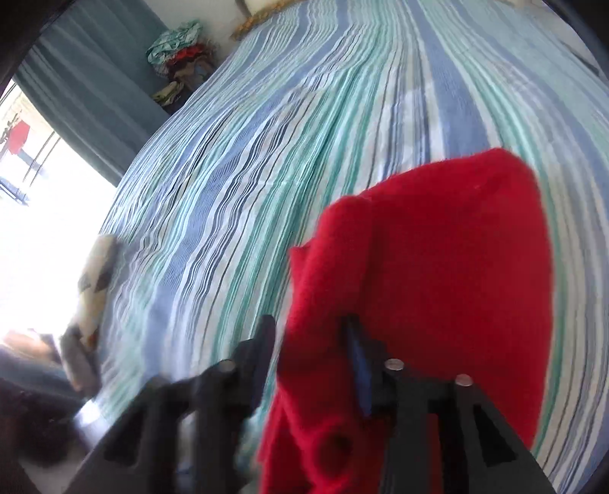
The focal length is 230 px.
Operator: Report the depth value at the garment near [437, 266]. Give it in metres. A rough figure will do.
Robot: 0.12
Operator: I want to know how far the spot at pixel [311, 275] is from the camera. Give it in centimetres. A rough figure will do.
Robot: 12
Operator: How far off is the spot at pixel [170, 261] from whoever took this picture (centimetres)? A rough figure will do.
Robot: 27
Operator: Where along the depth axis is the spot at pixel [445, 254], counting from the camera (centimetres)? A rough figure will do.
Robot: 12
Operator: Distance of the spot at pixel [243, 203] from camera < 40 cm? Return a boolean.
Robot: true
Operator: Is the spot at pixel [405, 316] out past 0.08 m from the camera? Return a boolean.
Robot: true
